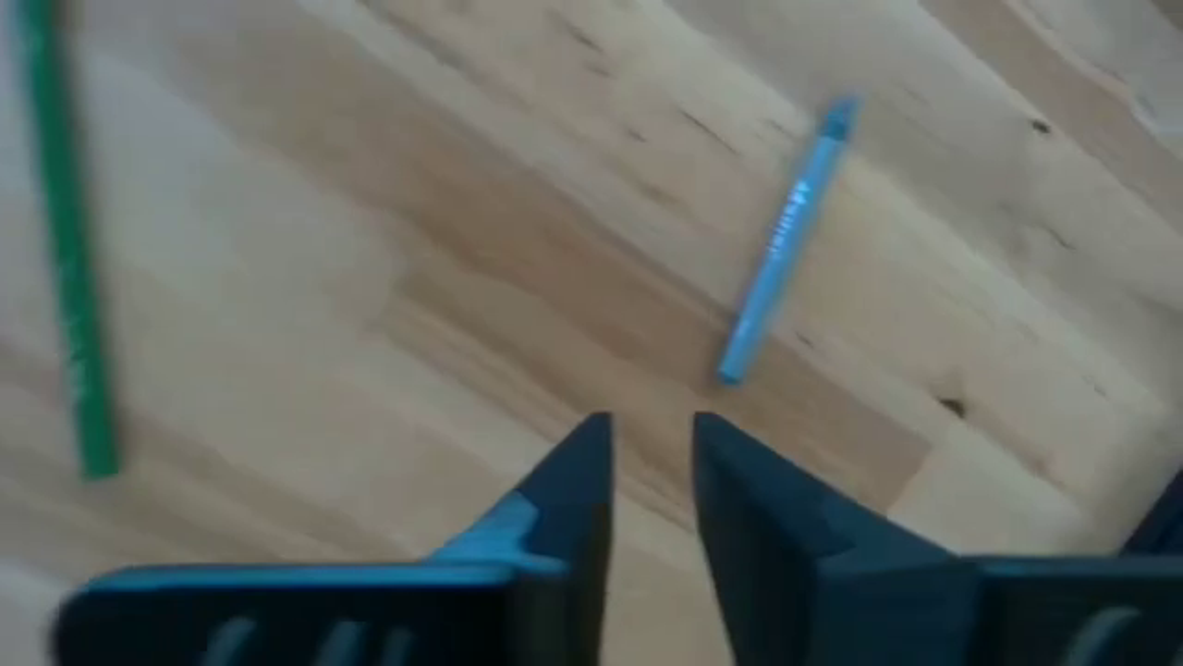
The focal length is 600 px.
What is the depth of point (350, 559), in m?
0.174
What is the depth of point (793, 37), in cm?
16.7
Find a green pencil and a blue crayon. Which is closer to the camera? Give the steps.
Green pencil: at (39, 56), depth ≈ 14.2 cm
Blue crayon: at (806, 195), depth ≈ 17.4 cm
Comparison: 14.2 < 17.4
Answer: green pencil
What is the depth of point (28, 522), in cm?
15.9
